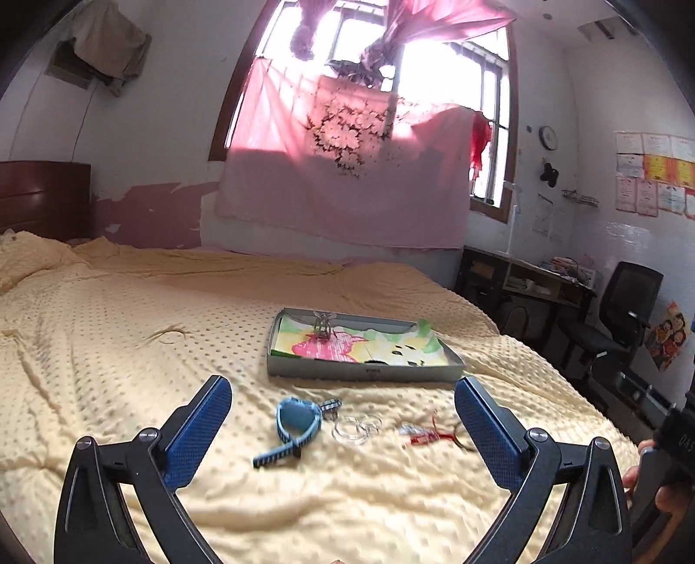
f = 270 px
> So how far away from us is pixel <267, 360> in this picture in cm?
~39.2 centimetres.
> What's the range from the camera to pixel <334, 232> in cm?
~131.4 centimetres.
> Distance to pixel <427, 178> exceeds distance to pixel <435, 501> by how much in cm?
~108.2 centimetres.
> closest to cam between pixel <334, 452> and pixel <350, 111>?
Pixel <334, 452>.
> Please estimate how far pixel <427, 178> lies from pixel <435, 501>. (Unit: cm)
~143.1 centimetres.
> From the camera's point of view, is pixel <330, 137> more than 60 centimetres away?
Yep.
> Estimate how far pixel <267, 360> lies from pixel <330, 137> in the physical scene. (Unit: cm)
~121.8 centimetres.
